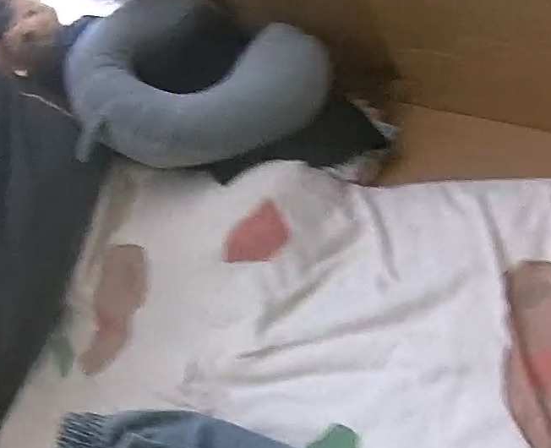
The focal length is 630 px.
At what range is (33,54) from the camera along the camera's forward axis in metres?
0.76

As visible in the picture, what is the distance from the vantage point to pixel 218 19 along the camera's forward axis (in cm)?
81.3

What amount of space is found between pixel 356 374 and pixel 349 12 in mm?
430

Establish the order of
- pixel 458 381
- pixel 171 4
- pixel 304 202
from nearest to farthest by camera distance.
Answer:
pixel 458 381
pixel 304 202
pixel 171 4

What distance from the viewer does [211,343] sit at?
629mm

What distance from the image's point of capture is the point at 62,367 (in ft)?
2.34

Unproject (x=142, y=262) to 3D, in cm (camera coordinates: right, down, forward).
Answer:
(-15.0, 4.1, 70.7)

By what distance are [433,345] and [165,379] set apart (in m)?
0.27

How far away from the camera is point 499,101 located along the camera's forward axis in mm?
699

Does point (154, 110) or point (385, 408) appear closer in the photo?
point (385, 408)

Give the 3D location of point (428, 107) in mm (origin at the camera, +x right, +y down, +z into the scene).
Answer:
(192, -154, 788)

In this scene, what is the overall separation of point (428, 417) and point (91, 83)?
52.8 centimetres

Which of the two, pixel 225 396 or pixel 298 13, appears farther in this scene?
pixel 298 13

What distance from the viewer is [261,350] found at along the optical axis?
601 mm

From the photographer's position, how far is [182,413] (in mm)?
548

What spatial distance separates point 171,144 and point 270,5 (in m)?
0.23

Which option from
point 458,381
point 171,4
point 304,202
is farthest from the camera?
point 171,4

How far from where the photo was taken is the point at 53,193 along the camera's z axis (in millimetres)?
714

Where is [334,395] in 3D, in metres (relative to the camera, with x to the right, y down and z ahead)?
(0.053, 0.152, 0.549)

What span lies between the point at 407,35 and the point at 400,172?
0.543 ft

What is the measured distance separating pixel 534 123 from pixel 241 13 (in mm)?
385

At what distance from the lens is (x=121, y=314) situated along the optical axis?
0.70 m
